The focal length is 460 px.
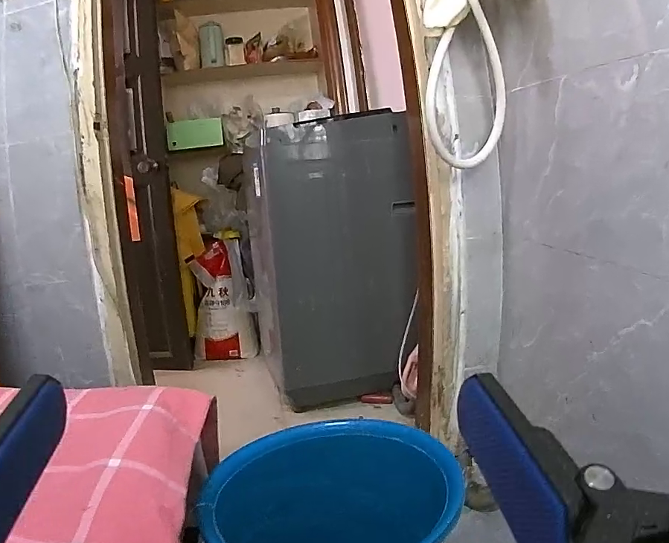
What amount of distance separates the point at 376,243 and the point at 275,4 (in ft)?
4.771

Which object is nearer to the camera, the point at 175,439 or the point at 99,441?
the point at 99,441

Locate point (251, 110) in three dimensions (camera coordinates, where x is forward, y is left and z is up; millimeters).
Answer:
(1994, 367, 744)

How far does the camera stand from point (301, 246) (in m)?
1.243

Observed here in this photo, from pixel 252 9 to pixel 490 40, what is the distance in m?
1.662

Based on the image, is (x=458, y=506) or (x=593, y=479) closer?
(x=593, y=479)

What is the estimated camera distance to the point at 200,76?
192.5cm

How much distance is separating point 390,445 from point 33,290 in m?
0.738

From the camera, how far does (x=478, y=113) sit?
88.2 centimetres

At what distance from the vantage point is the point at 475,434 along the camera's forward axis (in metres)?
0.108

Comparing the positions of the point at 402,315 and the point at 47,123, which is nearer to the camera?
the point at 47,123

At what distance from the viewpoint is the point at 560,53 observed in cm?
62.8

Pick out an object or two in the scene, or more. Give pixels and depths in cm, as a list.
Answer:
- hose (498, 73): 74.8 cm
- blue bucket (332, 537): 55.7 cm

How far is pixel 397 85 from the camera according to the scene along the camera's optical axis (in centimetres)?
151.4

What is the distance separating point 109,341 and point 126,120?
3.333ft

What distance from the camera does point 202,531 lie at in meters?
0.358

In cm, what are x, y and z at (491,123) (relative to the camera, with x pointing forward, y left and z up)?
(89.1, -34.0, 30.4)

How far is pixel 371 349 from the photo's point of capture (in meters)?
1.357
